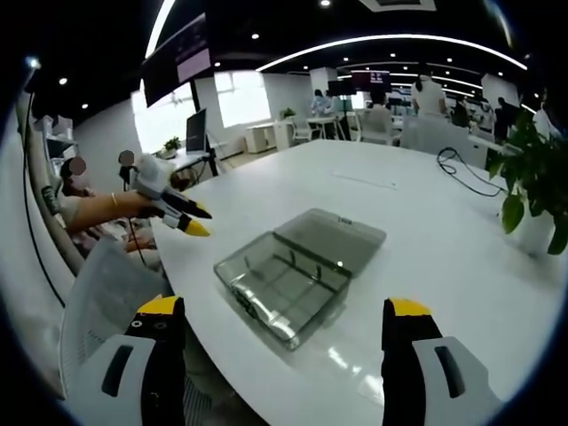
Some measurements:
Input: Check whether the distance from the camera to point <224, 99> exceeds 10 m.
Output: No
Input: What's the range from the camera to point <427, 242>?
Output: ~0.27 m
Input: Which is the far one, point <334, 86> or point <284, 146>?
Output: Point <284, 146>
Input: Depth estimate for point <259, 351>, please.
Output: ~0.18 m
Input: Determine the distance from point <283, 344> to point <148, 122>.
Output: ~5.02 m
